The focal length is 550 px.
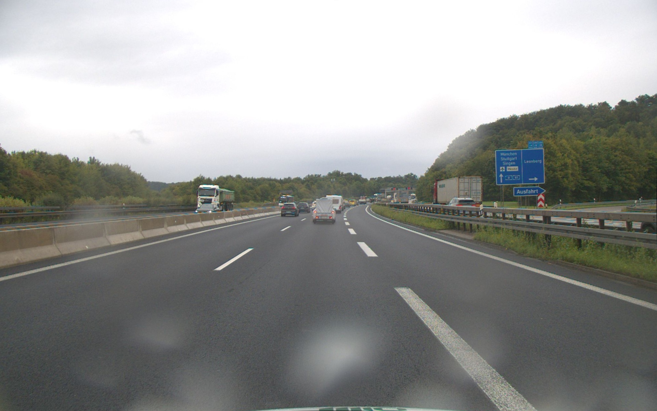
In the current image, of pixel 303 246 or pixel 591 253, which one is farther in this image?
pixel 303 246

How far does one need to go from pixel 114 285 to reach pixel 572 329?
774cm

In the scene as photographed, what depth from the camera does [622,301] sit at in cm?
897

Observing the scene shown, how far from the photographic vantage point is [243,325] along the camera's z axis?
7062mm

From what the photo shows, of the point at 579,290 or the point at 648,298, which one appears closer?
the point at 648,298

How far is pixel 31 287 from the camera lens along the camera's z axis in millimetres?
9958

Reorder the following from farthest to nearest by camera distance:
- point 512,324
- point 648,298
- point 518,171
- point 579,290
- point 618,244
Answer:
point 518,171, point 618,244, point 579,290, point 648,298, point 512,324

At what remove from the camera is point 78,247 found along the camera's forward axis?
53.7 feet

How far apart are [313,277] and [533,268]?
566cm

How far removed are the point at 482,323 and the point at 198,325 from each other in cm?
366

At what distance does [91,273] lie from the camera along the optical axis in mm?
11988

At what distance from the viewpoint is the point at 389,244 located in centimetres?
2058

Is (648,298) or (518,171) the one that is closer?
(648,298)

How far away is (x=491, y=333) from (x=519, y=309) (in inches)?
71.3

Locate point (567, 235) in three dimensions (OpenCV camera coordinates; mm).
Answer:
(6776, 910, 16030)

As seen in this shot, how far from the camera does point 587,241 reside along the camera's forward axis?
15.0 m

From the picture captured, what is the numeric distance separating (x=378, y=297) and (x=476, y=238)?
616 inches

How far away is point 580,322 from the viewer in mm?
7239

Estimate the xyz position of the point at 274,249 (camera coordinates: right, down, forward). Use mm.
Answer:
(-1995, 1495, 18500)

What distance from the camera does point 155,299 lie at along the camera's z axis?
887 cm

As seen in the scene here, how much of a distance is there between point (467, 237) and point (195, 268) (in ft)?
48.9

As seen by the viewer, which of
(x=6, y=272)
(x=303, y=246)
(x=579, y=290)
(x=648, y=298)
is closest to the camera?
(x=648, y=298)

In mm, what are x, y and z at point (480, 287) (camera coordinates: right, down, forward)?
(2741, 1527, 10350)
